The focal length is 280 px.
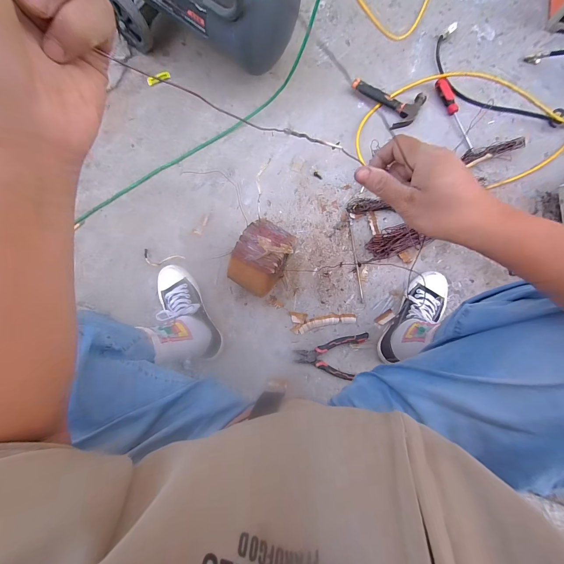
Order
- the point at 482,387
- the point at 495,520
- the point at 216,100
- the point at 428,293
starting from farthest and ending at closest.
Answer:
the point at 216,100 → the point at 428,293 → the point at 482,387 → the point at 495,520

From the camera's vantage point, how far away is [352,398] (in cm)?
43.6

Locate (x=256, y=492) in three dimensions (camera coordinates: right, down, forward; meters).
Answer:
(-0.017, 0.144, 0.192)

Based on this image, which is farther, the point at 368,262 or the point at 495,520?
the point at 368,262

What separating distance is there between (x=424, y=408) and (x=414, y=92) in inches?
33.27

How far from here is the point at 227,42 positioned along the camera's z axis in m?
0.651

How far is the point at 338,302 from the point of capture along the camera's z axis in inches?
28.41

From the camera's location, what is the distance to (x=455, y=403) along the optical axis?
0.320 metres

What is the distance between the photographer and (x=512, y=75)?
2.673ft

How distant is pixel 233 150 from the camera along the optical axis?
79.2 cm

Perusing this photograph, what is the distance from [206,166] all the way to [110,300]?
44.0 centimetres

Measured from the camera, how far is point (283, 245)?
0.583 meters

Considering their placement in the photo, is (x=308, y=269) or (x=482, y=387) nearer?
(x=482, y=387)

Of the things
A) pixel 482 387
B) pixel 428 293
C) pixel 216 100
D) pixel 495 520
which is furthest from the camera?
pixel 216 100

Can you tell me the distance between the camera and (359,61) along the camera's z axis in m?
0.811

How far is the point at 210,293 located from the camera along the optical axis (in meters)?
0.722

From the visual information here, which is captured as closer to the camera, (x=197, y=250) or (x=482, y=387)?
(x=482, y=387)

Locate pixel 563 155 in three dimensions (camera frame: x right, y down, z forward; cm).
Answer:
(78.7, -35.3, 78.5)

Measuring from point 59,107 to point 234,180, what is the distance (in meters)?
0.665

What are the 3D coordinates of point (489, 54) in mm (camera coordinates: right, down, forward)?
(606, -664, 820)

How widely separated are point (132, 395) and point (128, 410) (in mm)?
19

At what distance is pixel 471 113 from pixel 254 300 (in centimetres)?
75.6

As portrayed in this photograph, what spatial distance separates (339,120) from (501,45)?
0.533m
